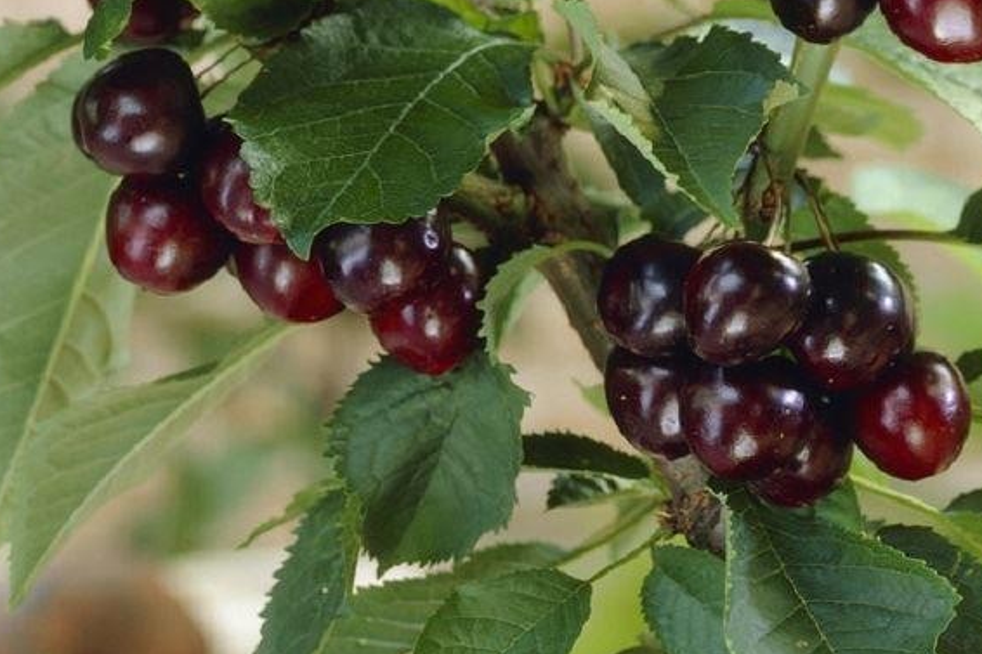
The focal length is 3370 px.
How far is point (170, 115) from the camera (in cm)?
57.1
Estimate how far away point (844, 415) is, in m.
0.574
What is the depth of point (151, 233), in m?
0.581
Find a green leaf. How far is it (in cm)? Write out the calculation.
Pixel: (377, 113)
Edge pixels: (252, 170), (524, 45)
Size in the image = √((524 - 252)² + (170 - 45)²) = 299 px
Physical size ≈ 4.9 cm
Depth = focal length × physical size / size in the image = 3370 × 4.9 / 299 = 55.2 cm
